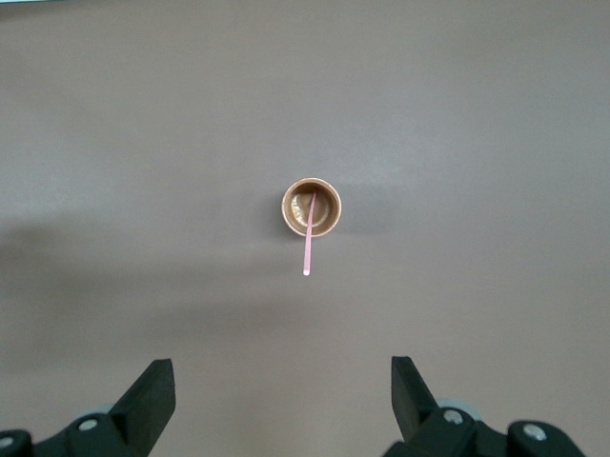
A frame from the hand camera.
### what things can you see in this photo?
there's a brown cup with a thin pink stick in it on a plain grey surface, plus two dark gripper fingers.

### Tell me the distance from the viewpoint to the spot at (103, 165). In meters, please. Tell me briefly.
0.629 metres.

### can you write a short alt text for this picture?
a view from above of a small round cup holding a pink stick, with a robot gripper at the bottom edge.

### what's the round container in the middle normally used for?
holding drinks or small items

